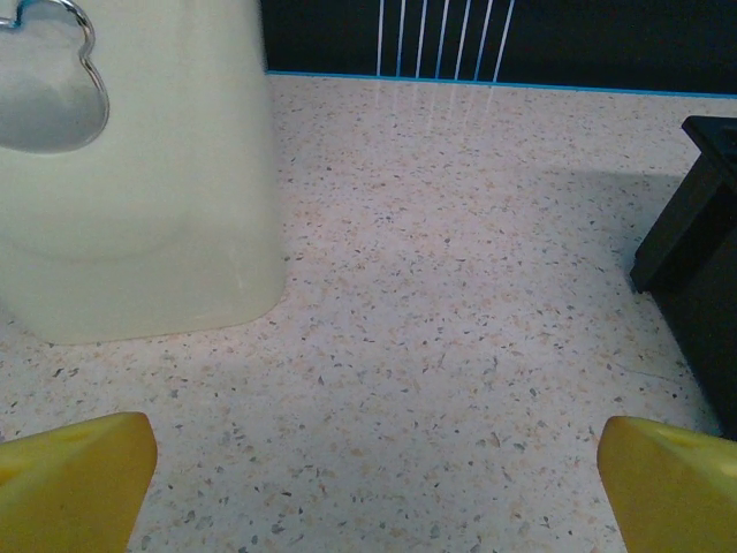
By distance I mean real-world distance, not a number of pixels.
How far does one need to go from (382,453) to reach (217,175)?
11.6 cm

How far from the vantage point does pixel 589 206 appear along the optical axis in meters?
0.279

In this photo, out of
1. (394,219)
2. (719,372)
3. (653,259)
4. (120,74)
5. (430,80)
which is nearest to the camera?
(120,74)

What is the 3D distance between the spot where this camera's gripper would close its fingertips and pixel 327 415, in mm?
91

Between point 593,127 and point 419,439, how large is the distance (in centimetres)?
29.5

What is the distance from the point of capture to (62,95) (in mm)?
116

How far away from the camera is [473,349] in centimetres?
20.3

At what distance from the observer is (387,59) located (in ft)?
1.353

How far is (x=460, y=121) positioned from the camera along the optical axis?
1.135 feet

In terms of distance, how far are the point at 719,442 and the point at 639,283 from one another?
16.9 cm

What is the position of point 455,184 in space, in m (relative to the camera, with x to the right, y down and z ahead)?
(0.056, -0.059, 0.289)

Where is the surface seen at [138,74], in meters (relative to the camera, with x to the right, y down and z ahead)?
(-0.060, -0.053, 0.116)

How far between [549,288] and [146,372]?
0.195 meters

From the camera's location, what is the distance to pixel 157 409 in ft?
0.583

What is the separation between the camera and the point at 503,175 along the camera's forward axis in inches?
11.73

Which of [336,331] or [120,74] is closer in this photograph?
[120,74]

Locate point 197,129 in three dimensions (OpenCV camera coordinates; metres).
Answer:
(-0.050, -0.043, 0.131)

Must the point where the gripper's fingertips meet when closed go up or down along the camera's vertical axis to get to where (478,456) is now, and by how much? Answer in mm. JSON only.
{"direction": "down", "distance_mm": 35}

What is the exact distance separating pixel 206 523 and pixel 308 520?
34 mm

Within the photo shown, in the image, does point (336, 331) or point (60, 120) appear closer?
point (60, 120)

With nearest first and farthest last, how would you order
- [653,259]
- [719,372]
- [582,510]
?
[582,510] < [719,372] < [653,259]

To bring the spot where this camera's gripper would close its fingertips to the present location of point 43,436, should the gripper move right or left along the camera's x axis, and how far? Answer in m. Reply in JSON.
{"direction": "left", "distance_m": 0.059}

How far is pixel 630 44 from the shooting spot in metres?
0.400

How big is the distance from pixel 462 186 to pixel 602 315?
11.7 cm

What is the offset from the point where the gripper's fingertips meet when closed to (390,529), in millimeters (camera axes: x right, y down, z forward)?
(6, 52, 59)

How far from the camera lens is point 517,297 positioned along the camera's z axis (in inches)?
8.86

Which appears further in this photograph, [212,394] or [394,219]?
[394,219]
